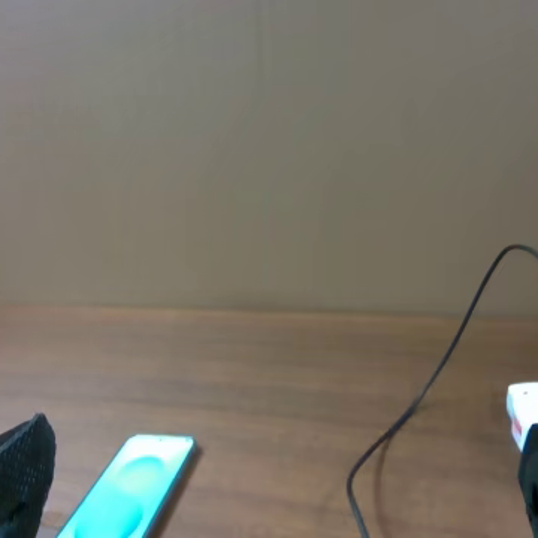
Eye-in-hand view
[request] Before grasping the phone, what lateral and vertical alignment move is needed, in centimetres? Just the number. Positive means right and up.
[reply] [-12.9, -25.0]
[request] The phone is how far from the camera, in centimetres? Just the number.
[reply] 37.1
